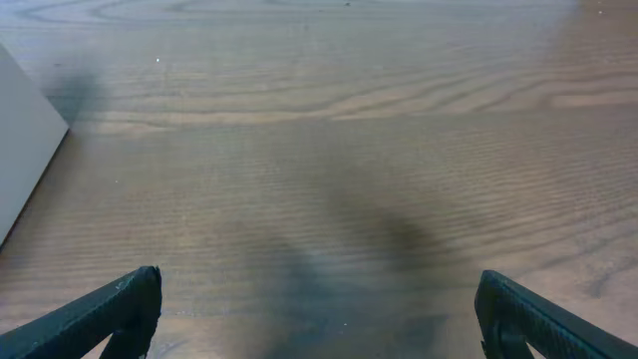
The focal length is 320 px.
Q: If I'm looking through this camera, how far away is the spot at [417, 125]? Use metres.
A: About 0.304 metres.
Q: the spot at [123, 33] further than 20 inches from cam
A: No.
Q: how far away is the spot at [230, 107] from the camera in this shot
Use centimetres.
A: About 31.8 centimetres.
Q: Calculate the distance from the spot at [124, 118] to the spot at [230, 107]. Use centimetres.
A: About 10.1 centimetres.
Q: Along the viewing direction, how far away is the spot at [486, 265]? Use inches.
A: About 8.7 inches.
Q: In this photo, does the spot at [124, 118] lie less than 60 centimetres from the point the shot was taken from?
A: Yes.
